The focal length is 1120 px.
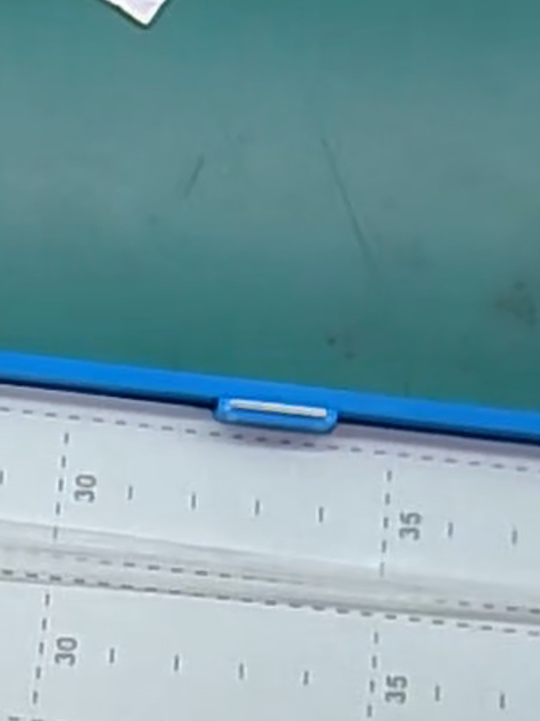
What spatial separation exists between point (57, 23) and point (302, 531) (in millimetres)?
94

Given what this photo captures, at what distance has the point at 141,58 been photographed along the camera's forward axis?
19.3cm

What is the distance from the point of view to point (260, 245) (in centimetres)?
19.0

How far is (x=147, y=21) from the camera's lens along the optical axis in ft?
0.637

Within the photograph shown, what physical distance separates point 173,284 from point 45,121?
1.37 inches

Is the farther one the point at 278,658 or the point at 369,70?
the point at 369,70

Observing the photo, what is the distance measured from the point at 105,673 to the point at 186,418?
0.042 meters

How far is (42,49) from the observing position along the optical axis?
0.191 meters

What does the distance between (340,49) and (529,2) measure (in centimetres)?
3.3

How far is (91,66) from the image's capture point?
192 millimetres

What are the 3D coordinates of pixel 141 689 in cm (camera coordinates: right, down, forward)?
(-2.0, 5.1, 16.9)

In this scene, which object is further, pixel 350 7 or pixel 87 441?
pixel 350 7

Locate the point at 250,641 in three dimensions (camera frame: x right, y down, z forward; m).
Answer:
(-0.003, 0.044, 0.173)

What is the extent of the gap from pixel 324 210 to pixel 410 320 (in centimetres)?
2.3

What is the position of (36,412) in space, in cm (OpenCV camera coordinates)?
(-3.7, 0.8, 17.5)

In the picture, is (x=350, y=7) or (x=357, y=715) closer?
(x=357, y=715)

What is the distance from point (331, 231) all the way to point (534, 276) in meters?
0.034

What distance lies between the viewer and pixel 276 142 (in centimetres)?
19.4

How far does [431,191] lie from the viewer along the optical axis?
0.642ft

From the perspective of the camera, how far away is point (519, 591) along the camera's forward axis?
18.0 centimetres

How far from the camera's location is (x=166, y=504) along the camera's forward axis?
0.175 meters
